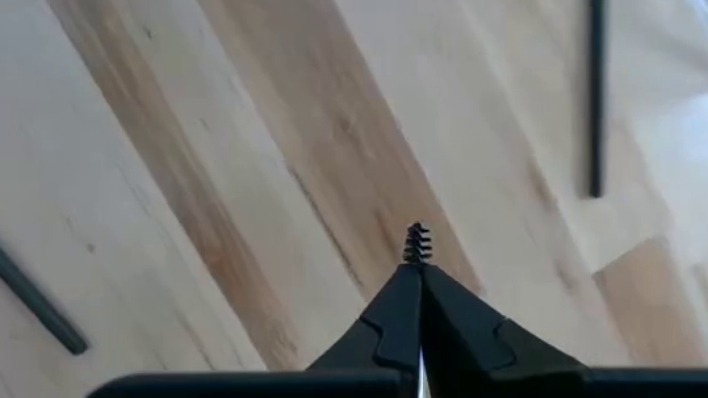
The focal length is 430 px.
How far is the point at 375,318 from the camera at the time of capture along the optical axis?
0.074 meters

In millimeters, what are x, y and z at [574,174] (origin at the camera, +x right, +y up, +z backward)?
(89, 10, -167)

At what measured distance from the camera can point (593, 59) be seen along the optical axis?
165 millimetres

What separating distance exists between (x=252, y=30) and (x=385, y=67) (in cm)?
4.8

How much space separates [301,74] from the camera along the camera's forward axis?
15.4 centimetres

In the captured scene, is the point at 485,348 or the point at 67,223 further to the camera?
the point at 67,223

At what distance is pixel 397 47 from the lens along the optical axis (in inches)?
6.20

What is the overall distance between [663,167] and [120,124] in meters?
0.210

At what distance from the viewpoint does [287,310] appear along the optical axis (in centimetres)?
15.8

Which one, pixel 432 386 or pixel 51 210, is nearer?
pixel 432 386

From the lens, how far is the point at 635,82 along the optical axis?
0.168 meters

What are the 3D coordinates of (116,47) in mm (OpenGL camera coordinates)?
(-78, 50, -148)

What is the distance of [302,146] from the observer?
0.511 feet

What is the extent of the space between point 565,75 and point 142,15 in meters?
0.155

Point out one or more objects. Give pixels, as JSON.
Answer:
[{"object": "thin spiral-bristled brush", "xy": [417, 244]}]

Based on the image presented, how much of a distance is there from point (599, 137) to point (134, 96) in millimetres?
173

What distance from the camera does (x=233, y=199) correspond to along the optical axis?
0.505ft

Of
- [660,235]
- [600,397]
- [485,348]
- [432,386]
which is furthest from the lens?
[660,235]
